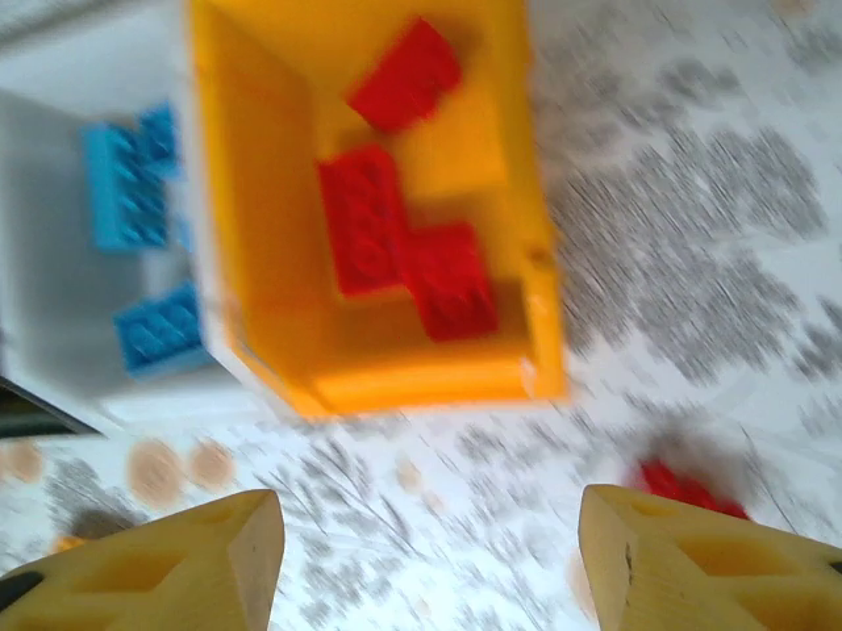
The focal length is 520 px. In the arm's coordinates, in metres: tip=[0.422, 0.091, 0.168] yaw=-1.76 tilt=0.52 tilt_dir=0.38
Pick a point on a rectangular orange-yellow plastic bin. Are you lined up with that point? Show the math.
Rectangular orange-yellow plastic bin: pixel (279, 62)
Going straight down, the gripper lands at: (513, 400)
Offset right in the image ~ -0.102 m
Offset up in the image ~ 0.151 m
Image right, in the arm's axes = (cos(yaw), sin(yaw)) = (cos(-1.76), sin(-1.76)) = (-0.188, -0.982)
Image up, in the arm's axes = (-sin(yaw), cos(yaw)) = (0.982, -0.188)
Move = offset right * image right + offset up * image up = -0.102 * (-0.188, -0.982) + 0.151 * (0.982, -0.188) = (0.167, 0.072) m
Goal = tip + move = (0.422, 0.091) + (0.167, 0.072) = (0.589, 0.163) m
Length of the move = sqrt(0.167**2 + 0.072**2) = 0.182 m
Lined up (within 0.02 m)? 0.182 >= 0.02, so no
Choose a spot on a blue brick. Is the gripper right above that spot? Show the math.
Blue brick: pixel (159, 331)
Going straight down, the gripper lands at: (513, 400)
Offset right in the image ~ -0.160 m
Offset up in the image ~ 0.028 m
Image right, in the arm's axes = (cos(yaw), sin(yaw)) = (cos(-1.76), sin(-1.76)) = (-0.188, -0.982)
Image up, in the arm's axes = (-sin(yaw), cos(yaw)) = (0.982, -0.188)
Move = offset right * image right + offset up * image up = -0.160 * (-0.188, -0.982) + 0.028 * (0.982, -0.188) = (0.058, 0.152) m
Goal = tip + move = (0.422, 0.091) + (0.058, 0.152) = (0.480, 0.243) m
Length of the move = sqrt(0.058**2 + 0.152**2) = 0.163 m
Lined up (within 0.02 m)? 0.163 >= 0.02, so no
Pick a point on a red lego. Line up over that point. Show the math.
Red lego: pixel (419, 69)
Going straight down, the gripper lands at: (513, 400)
Offset right in the image ~ -0.037 m
Offset up in the image ~ 0.138 m
Image right, in the arm's axes = (cos(yaw), sin(yaw)) = (cos(-1.76), sin(-1.76)) = (-0.188, -0.982)
Image up, in the arm's axes = (-sin(yaw), cos(yaw)) = (0.982, -0.188)
Move = offset right * image right + offset up * image up = -0.037 * (-0.188, -0.982) + 0.138 * (0.982, -0.188) = (0.142, 0.010) m
Goal = tip + move = (0.422, 0.091) + (0.142, 0.010) = (0.564, 0.101) m
Length of the move = sqrt(0.142**2 + 0.010**2) = 0.142 m
Lined up before moving (within 0.02 m)? 0.142 >= 0.02, so no
